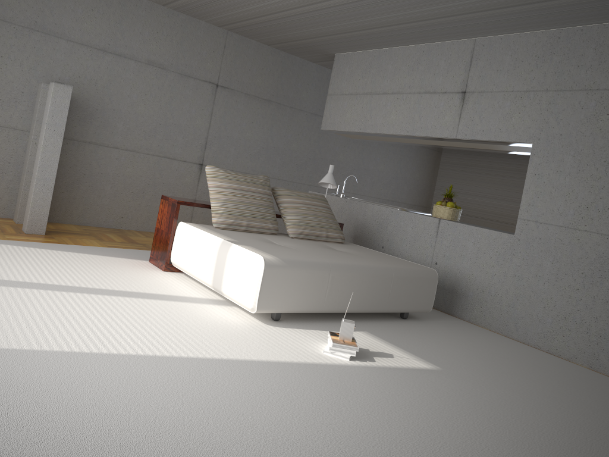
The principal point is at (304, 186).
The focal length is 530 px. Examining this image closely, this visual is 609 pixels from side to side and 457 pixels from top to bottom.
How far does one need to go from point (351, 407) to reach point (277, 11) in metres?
5.04

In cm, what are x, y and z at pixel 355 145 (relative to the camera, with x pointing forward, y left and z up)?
(975, -94, 76)

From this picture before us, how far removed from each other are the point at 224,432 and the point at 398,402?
1.16m

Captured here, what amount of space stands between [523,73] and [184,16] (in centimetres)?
461

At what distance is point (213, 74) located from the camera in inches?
309

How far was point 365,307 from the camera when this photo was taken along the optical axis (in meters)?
4.67

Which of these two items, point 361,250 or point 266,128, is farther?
point 266,128

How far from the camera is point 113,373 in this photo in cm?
266

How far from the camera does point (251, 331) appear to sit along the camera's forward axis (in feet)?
12.5

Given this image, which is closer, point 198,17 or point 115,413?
point 115,413

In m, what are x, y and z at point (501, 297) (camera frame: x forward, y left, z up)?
(5.37, -2.01, -1.14)

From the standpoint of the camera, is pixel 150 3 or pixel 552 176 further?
pixel 150 3

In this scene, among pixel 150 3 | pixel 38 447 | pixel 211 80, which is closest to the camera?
pixel 38 447

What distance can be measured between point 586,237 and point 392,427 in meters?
3.11

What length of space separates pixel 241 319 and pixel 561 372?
2664mm

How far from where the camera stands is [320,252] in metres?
4.87

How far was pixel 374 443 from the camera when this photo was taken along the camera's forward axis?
8.06ft

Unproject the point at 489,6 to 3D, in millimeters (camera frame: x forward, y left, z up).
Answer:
(5099, -1797, 1741)

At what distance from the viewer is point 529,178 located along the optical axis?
209 inches

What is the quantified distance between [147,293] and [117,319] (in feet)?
2.58

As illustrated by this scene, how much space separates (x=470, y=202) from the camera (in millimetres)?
10551

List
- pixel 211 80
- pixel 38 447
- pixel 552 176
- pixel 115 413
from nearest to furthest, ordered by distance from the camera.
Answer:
pixel 38 447, pixel 115 413, pixel 552 176, pixel 211 80

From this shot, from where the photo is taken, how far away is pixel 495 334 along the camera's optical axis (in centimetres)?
528
